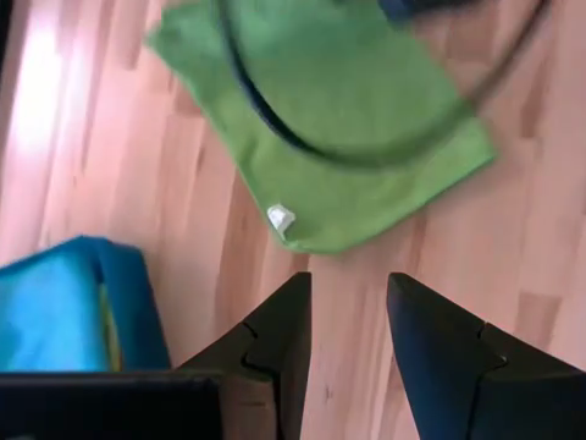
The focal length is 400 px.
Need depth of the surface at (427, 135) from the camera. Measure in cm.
34.2 cm.
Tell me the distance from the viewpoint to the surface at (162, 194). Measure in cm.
41.6 cm.
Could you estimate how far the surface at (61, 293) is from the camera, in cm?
36.0 cm.
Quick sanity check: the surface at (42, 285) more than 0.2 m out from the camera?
Yes.
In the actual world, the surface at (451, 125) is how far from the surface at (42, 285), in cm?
39.1 cm.
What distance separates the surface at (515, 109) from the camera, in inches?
12.7 in.
